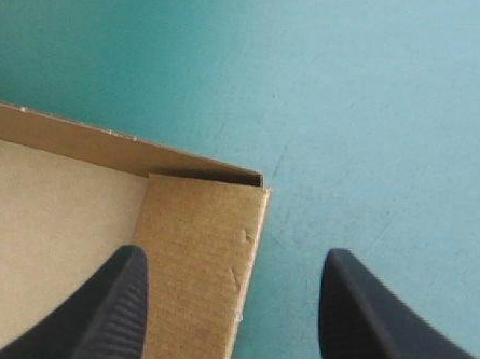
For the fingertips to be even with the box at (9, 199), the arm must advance 22.4 cm.
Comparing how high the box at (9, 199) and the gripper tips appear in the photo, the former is higher.
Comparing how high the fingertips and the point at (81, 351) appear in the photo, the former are higher.
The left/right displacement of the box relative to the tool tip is 15.1 cm to the left.
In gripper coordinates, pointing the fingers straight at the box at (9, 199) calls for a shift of 15.1 cm to the left and 9.0 cm down.
